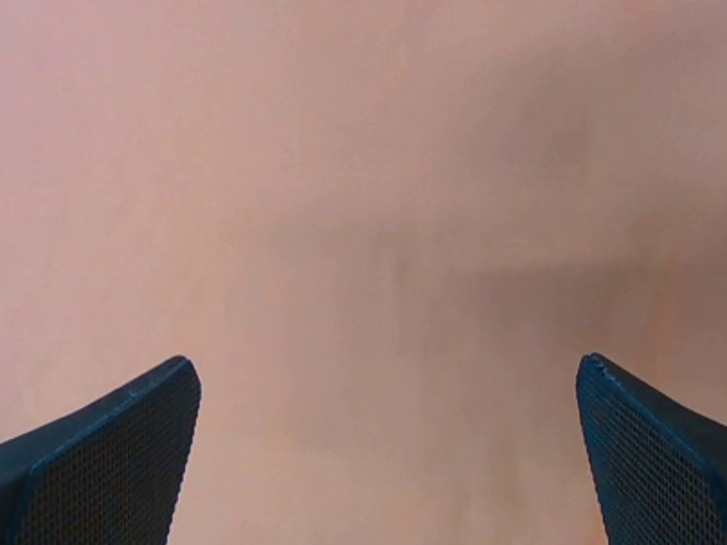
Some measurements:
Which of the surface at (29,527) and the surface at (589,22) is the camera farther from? The surface at (589,22).
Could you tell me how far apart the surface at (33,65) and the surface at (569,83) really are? 20.7cm.
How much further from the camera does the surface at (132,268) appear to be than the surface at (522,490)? 5.8cm.
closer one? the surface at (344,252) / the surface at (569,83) The surface at (569,83).
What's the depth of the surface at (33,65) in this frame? 28.0cm.
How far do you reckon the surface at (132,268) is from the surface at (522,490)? 16.5cm.
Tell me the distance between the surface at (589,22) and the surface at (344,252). 10.1cm.
